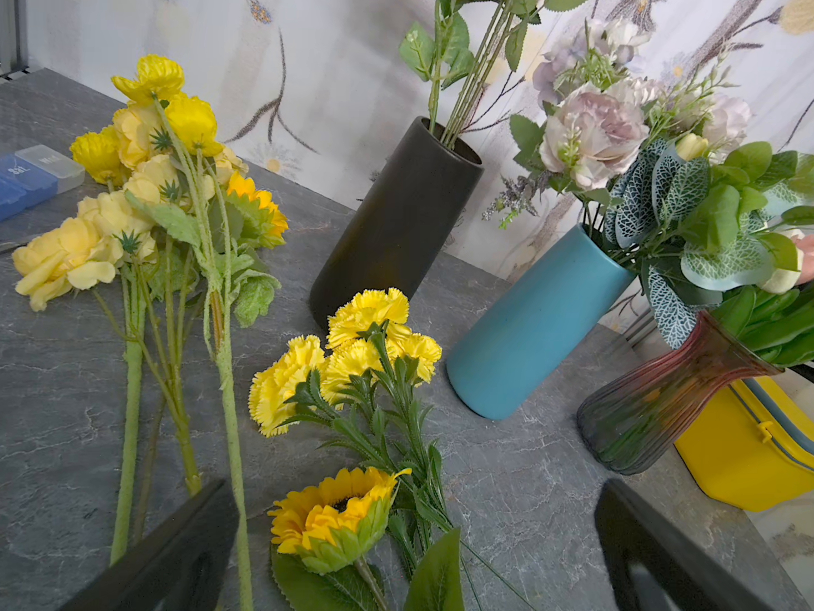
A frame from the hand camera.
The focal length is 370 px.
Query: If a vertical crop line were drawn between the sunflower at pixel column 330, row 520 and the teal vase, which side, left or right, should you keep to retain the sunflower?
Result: left
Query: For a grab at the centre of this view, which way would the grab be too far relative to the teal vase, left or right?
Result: left
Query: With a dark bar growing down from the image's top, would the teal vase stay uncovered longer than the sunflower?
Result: no
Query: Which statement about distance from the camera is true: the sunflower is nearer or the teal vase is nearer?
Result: the sunflower is nearer
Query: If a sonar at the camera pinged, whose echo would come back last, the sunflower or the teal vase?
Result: the teal vase
